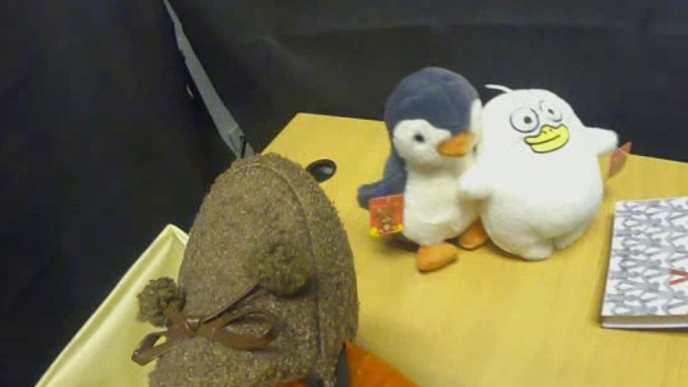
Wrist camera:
the white plush duck at (539, 173) depth value (m): 0.378
the wooden table at (523, 356) observed depth (m): 0.371
range delta the surface at (44, 308) minus the blue-and-white plush penguin at (430, 165) (m): 0.443
